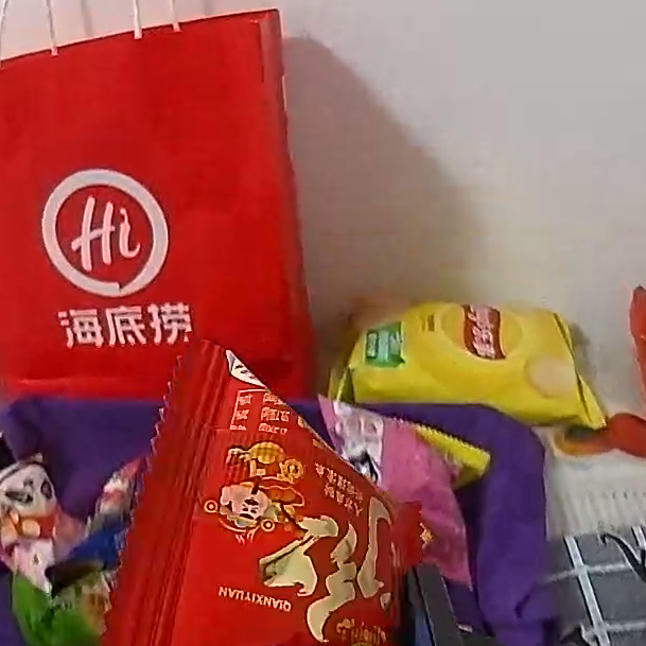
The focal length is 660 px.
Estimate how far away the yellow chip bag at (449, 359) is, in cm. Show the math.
Actual size ≈ 16.4 cm
Endpoints: (350, 352), (578, 370)
Size in the image = √((578 - 350)² + (370 - 352)²) = 229 px
Depth = focal length · actual size / size in the image = 660 · 16.4 / 229 = 47.3 cm
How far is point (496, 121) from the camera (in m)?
0.432
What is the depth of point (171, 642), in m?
0.079
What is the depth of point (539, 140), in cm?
43.9
